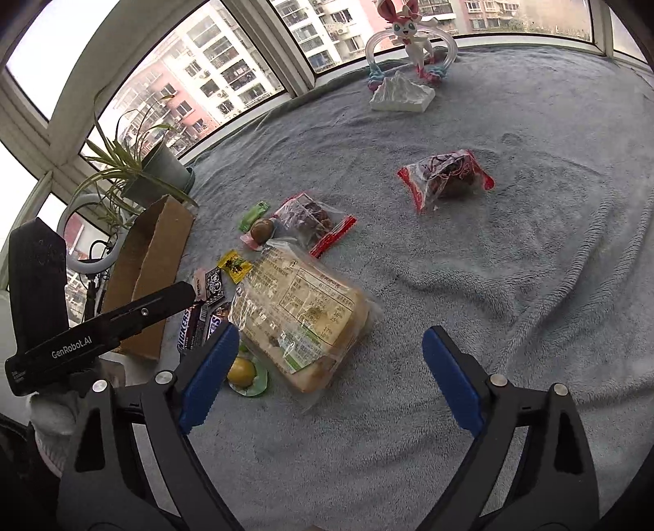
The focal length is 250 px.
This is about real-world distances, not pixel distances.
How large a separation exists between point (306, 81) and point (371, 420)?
1.738 ft

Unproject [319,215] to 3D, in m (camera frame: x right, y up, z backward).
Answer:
(-0.009, 0.040, -0.231)

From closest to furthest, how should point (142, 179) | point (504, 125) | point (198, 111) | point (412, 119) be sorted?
1. point (504, 125)
2. point (412, 119)
3. point (142, 179)
4. point (198, 111)

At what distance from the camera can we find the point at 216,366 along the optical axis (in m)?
0.08

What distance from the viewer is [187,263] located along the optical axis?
331mm

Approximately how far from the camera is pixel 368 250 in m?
0.21

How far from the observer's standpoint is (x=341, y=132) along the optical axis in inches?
12.50

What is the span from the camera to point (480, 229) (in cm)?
17.4

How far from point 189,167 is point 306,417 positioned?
56.1 cm

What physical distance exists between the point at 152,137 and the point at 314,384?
0.67 meters

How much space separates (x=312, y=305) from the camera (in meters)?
0.17

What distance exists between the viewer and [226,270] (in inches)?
10.76

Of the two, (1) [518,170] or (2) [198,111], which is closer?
(1) [518,170]

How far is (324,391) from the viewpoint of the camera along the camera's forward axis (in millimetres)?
170

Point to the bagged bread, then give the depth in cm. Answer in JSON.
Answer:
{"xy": [301, 314], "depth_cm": 16.8}

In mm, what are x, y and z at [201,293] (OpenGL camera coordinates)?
(-155, -44, -277)

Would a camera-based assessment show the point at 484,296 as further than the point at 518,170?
No

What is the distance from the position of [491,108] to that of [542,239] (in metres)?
0.20
